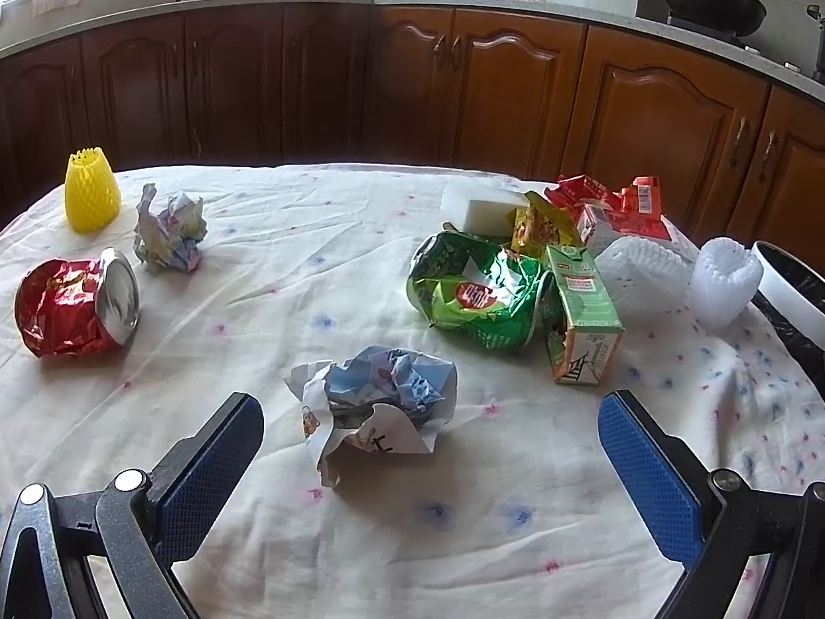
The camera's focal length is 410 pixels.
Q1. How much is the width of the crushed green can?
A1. Maybe 0.082 m.

